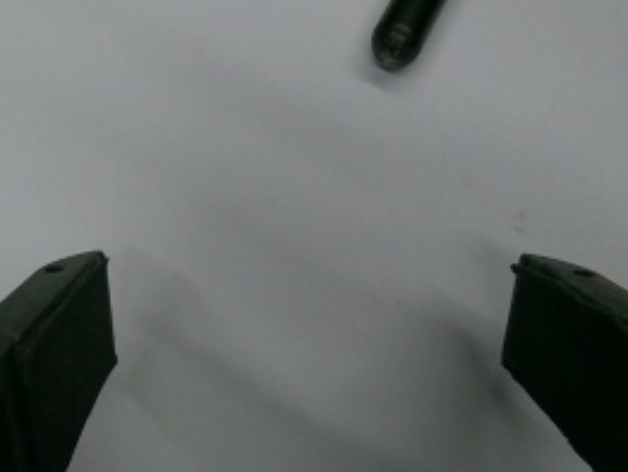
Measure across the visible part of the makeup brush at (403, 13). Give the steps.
Real size ≈ 1.1 cm
Edges: (388, 6), (431, 27)
Size in the image = √((431 - 388)² + (27 - 6)²) = 48 px
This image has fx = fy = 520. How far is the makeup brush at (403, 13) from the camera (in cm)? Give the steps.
Depth = focal length · real size / size in the image = 520 · 1.1 / 48 = 11.9 cm
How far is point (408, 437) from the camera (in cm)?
10.3
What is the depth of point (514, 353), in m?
0.093
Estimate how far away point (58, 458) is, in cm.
7.0
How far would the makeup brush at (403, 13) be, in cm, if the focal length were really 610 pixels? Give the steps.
Depth = focal length · real size / size in the image = 610 · 1.1 / 48 = 14.0 cm
